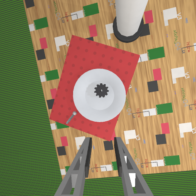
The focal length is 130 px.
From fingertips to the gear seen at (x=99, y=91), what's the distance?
My estimate: 0.291 m.
